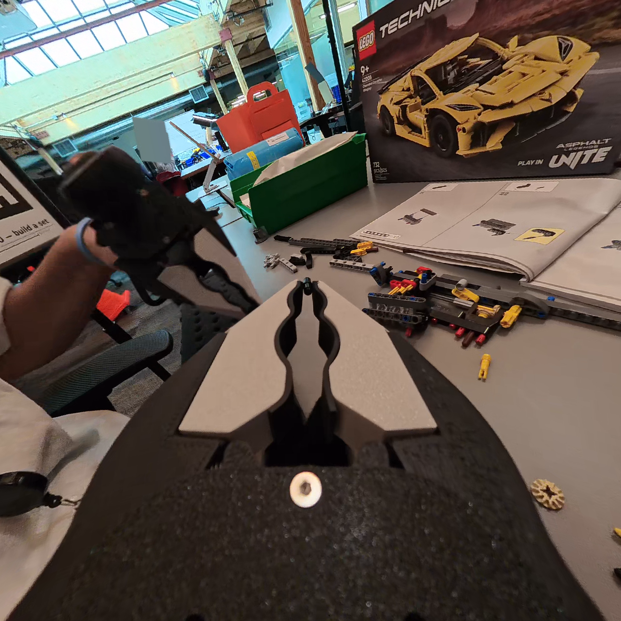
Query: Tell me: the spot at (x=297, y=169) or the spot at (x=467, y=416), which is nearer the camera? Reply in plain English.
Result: Pretty sure it's the spot at (x=467, y=416).
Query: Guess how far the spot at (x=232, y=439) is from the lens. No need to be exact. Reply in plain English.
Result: It's 63 millimetres away.
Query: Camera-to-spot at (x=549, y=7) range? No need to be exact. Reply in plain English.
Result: I'd estimate 291 millimetres.
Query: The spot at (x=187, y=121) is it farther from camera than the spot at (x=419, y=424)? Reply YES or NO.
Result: YES
